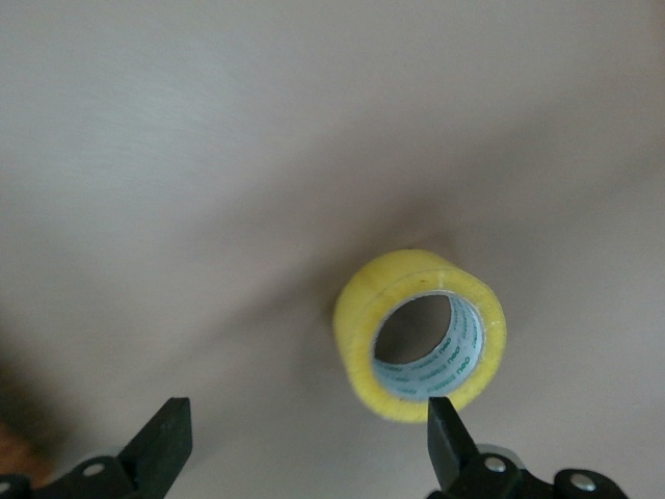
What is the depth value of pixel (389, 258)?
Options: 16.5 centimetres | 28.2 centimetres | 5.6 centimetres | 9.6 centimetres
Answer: 28.2 centimetres
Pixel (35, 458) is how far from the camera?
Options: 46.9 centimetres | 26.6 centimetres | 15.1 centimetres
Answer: 26.6 centimetres
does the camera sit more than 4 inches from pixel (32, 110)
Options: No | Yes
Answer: Yes
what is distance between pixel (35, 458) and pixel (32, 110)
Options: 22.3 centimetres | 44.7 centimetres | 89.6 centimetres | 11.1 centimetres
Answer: 22.3 centimetres
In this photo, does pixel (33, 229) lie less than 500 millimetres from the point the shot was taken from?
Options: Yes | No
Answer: Yes
